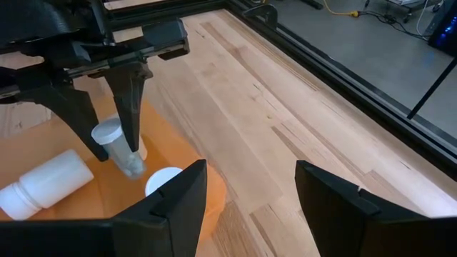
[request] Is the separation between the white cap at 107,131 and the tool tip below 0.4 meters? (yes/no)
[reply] Yes.
